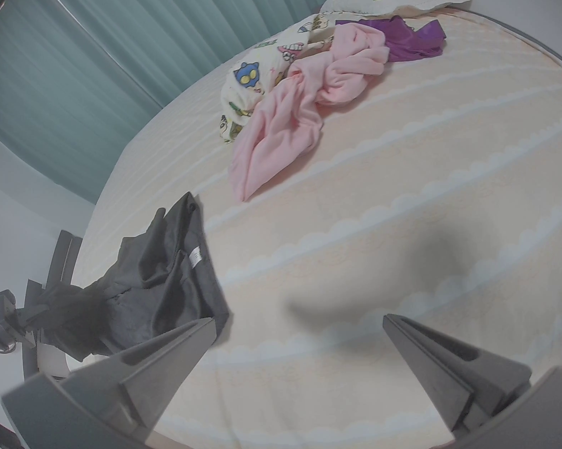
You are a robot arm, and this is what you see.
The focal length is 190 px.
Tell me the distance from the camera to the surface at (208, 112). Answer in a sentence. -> The surface at (208, 112) has a depth from the camera of 444mm.
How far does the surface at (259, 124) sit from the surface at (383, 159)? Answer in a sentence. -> The distance of the surface at (383, 159) from the surface at (259, 124) is about 131mm.
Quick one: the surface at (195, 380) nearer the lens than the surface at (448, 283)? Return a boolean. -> False
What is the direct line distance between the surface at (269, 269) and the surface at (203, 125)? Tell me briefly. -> Straight-line distance, the surface at (269, 269) to the surface at (203, 125): 416mm.
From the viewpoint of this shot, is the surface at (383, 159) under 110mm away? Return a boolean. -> False
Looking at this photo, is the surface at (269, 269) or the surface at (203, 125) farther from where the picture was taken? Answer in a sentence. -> Of the pair the surface at (269, 269) and the surface at (203, 125), the one farther out is the surface at (203, 125).
